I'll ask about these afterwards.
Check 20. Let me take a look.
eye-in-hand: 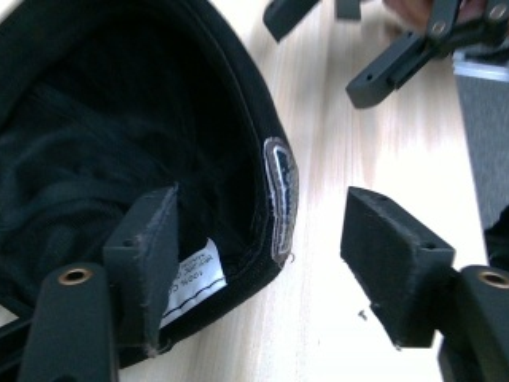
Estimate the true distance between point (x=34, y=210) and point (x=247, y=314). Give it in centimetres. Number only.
12.9

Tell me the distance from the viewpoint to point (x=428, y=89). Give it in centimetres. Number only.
26.3

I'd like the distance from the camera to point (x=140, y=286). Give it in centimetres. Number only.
7.0

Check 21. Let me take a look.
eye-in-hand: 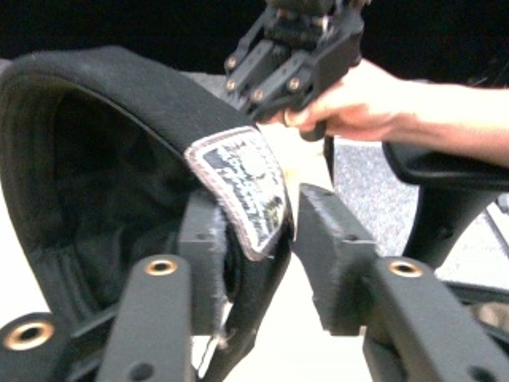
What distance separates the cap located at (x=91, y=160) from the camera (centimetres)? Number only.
17.0

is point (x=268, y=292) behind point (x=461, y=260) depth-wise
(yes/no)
No.

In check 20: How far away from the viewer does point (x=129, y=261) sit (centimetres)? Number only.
6.9

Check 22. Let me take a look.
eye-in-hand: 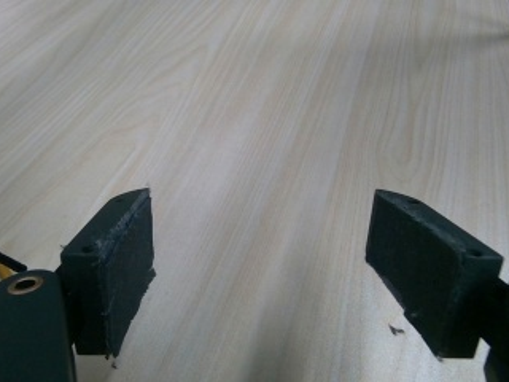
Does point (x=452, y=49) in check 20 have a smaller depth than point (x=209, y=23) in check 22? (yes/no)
Yes.

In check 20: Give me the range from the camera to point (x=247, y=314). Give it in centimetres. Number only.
18.3

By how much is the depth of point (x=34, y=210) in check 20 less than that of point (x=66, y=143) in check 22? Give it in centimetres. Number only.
4.0

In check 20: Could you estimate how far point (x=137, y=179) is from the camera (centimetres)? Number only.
19.4

